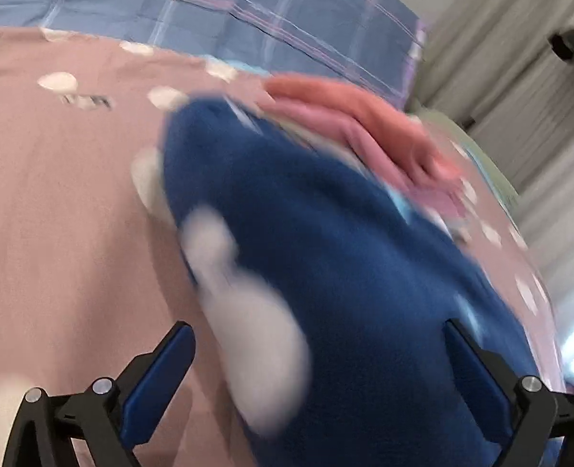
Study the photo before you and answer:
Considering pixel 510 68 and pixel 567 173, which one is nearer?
pixel 567 173

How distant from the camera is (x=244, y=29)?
66.1 cm

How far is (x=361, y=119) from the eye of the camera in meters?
0.264

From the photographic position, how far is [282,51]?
2.440 ft

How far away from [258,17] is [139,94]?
484 millimetres

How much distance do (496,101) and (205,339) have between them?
54.09 inches

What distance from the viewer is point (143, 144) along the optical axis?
8.51 inches

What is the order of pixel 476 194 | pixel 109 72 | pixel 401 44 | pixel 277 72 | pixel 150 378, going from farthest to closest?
pixel 401 44 → pixel 277 72 → pixel 476 194 → pixel 109 72 → pixel 150 378

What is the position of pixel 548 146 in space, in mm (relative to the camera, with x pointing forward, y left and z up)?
(749, -968, 342)

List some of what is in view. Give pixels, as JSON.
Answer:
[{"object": "blue fleece garment", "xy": [370, 292]}]

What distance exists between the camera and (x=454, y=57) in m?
1.073

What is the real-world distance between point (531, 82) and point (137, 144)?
1336 mm

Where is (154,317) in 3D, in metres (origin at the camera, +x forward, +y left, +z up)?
(0.139, 0.070, -0.043)

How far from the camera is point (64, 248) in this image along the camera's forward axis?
13.4 cm

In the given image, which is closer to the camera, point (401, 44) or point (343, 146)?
point (343, 146)

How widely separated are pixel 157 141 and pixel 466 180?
2.365 ft

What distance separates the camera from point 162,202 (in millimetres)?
189

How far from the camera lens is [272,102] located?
37.4cm
